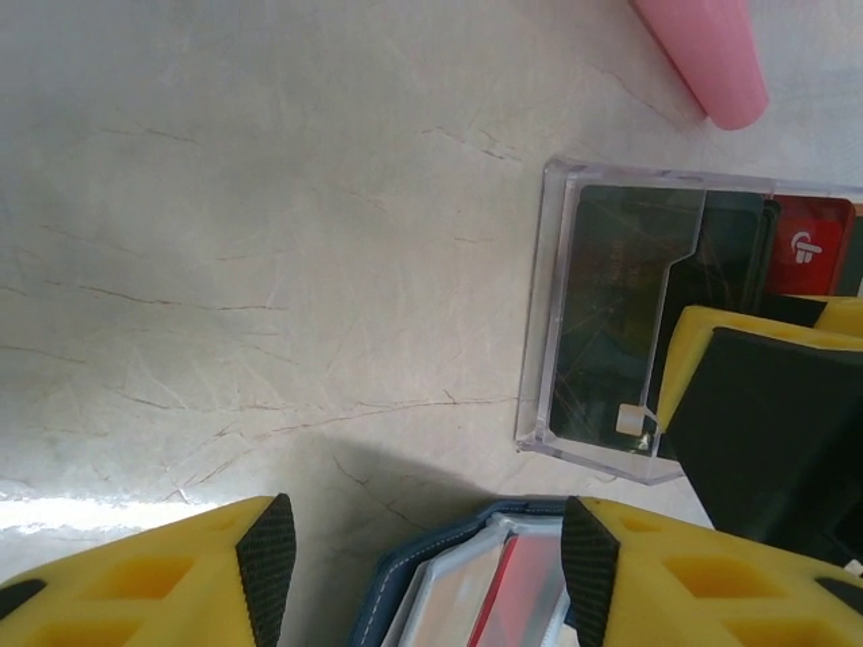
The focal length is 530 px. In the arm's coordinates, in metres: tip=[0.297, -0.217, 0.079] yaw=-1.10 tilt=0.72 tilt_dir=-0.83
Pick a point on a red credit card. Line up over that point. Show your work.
Red credit card: at (813, 228)
Spot straight below the gripper: (276, 412)
Error right in the picture ~ 0.161 m
Error up in the picture ~ 0.041 m
Picture right, in the arm's axes = (cos(yaw), sin(yaw)) = (cos(-1.10), sin(-1.10)) = (0.454, -0.891)
Picture up, in the arm's axes = (-sin(yaw), cos(yaw)) = (0.891, 0.454)
Move = error right * picture right + error up * picture up = 0.161 * (0.454, -0.891) + 0.041 * (0.891, 0.454) = (0.110, -0.125) m
New position = tip + move = (0.297, -0.217) + (0.110, -0.125) = (0.407, -0.342) m
Length of the move = sqrt(0.110**2 + (-0.125)**2) = 0.167 m
Lined up to begin with (within 0.02 m)? 0.167 >= 0.02, so no
